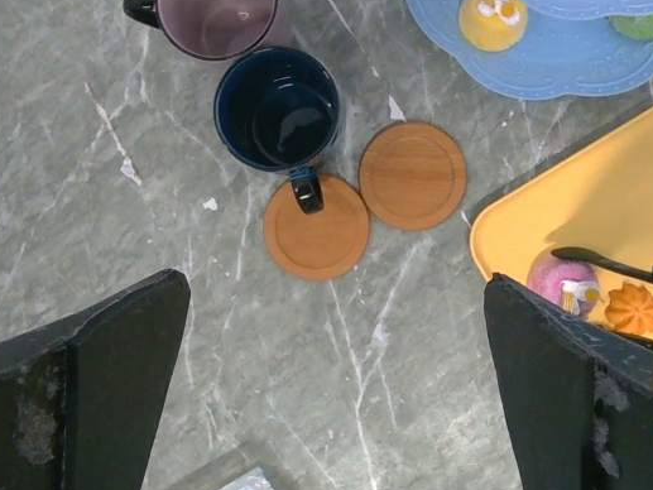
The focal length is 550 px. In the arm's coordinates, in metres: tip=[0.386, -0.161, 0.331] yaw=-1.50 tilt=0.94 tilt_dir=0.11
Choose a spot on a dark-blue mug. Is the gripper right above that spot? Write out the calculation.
Dark-blue mug: at (275, 96)
Spot straight below the gripper: (368, 257)
Gap right in the image: about -0.078 m
Gap up in the image: about 0.135 m
Image right, in the arm's axes = (cos(yaw), sin(yaw)) = (cos(-1.50), sin(-1.50)) = (0.071, -0.997)
Image up, in the arm's axes = (-sin(yaw), cos(yaw)) = (0.997, 0.071)
Move = gap right * image right + gap up * image up = -0.078 * (0.071, -0.997) + 0.135 * (0.997, 0.071) = (0.129, 0.087) m
Target = tip + move = (0.386, -0.161) + (0.129, 0.087) = (0.515, -0.074) m
Length of the move = sqrt(0.129^2 + 0.087^2) = 0.156 m
Lined up (within 0.02 m)? 0.156 >= 0.02, so no
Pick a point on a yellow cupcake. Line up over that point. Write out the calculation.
Yellow cupcake: at (491, 18)
Spot straight below the gripper: (368, 257)
Gap right in the image: about 0.098 m
Gap up in the image: about 0.188 m
Image right, in the arm's axes = (cos(yaw), sin(yaw)) = (cos(-1.50), sin(-1.50)) = (0.071, -0.997)
Image up, in the arm's axes = (-sin(yaw), cos(yaw)) = (0.997, 0.071)
Move = gap right * image right + gap up * image up = 0.098 * (0.071, -0.997) + 0.188 * (0.997, 0.071) = (0.194, -0.084) m
Target = tip + move = (0.386, -0.161) + (0.194, -0.084) = (0.580, -0.245) m
Length of the move = sqrt(0.194^2 + (-0.084)^2) = 0.211 m
Lined up before moving (within 0.02 m)? 0.211 >= 0.02, so no
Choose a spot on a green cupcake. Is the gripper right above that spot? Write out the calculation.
Green cupcake: at (641, 27)
Spot straight below the gripper: (368, 257)
Gap right in the image: about 0.215 m
Gap up in the image: about 0.183 m
Image right, in the arm's axes = (cos(yaw), sin(yaw)) = (cos(-1.50), sin(-1.50)) = (0.071, -0.997)
Image up, in the arm's axes = (-sin(yaw), cos(yaw)) = (0.997, 0.071)
Move = gap right * image right + gap up * image up = 0.215 * (0.071, -0.997) + 0.183 * (0.997, 0.071) = (0.198, -0.201) m
Target = tip + move = (0.386, -0.161) + (0.198, -0.201) = (0.584, -0.362) m
Length of the move = sqrt(0.198^2 + (-0.201)^2) = 0.282 m
Lined up (within 0.02 m)? 0.282 >= 0.02, so no
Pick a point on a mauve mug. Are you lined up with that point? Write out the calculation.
Mauve mug: at (212, 5)
Spot straight below the gripper: (368, 257)
Gap right in the image: about -0.129 m
Gap up in the image: about 0.208 m
Image right, in the arm's axes = (cos(yaw), sin(yaw)) = (cos(-1.50), sin(-1.50)) = (0.071, -0.997)
Image up, in the arm's axes = (-sin(yaw), cos(yaw)) = (0.997, 0.071)
Move = gap right * image right + gap up * image up = -0.129 * (0.071, -0.997) + 0.208 * (0.997, 0.071) = (0.198, 0.143) m
Target = tip + move = (0.386, -0.161) + (0.198, 0.143) = (0.584, -0.018) m
Length of the move = sqrt(0.198^2 + 0.143^2) = 0.244 m
Lined up (within 0.02 m)? 0.244 >= 0.02, so no
